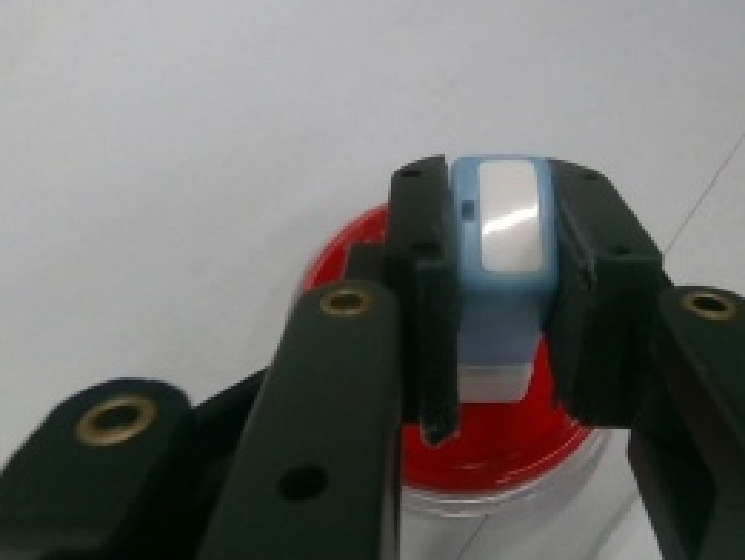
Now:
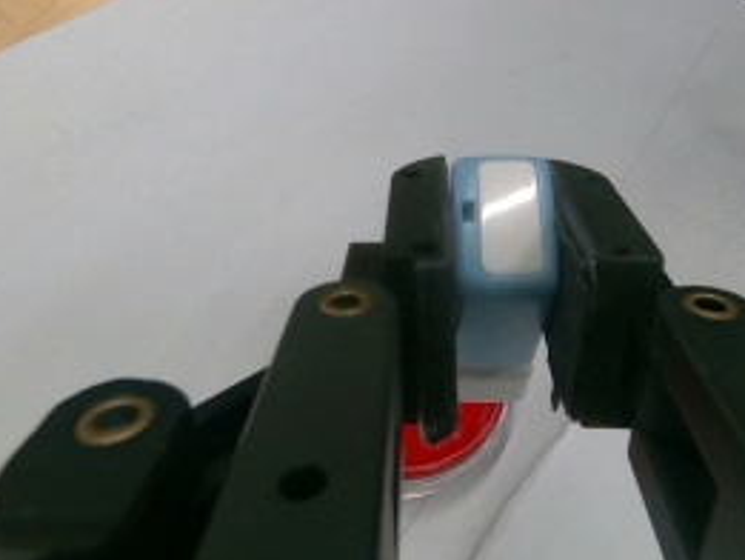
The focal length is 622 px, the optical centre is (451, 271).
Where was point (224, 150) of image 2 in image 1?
[240, 7]
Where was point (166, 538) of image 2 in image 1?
on the gripper
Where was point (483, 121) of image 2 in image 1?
out of view
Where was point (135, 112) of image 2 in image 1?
out of view
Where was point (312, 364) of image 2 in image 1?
on the gripper
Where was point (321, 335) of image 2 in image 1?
on the gripper
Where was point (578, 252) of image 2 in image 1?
on the gripper
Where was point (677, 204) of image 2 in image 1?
out of view
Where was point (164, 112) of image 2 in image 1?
out of view
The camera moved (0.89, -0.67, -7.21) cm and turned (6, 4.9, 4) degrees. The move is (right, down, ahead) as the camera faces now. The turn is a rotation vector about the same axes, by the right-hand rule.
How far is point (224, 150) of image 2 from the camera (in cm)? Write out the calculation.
In image 1: (240, 7)
Lens distortion: small
Without the rotation = (240, 7) rotated by (-6, -4.9, -4) degrees = (172, 90)
Parallax in y = 90 − 150 = -60 px
Pixels from centre = 90 − 271 = -181 px
Depth = (focal length × move down − pixels from centre × move ahead) ÷ parallax = (622 × (-0.67) − (-181) × (-7.21)) ÷ (-60) = (-416.74 − 1305.01) ÷ (-60) = -1721.75 ÷ (-60) = 28.7 cm
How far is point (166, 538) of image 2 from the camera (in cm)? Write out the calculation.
In image 1: it moves with the camera, so can't triangulate
Estimated depth ≈ 5.8 cm
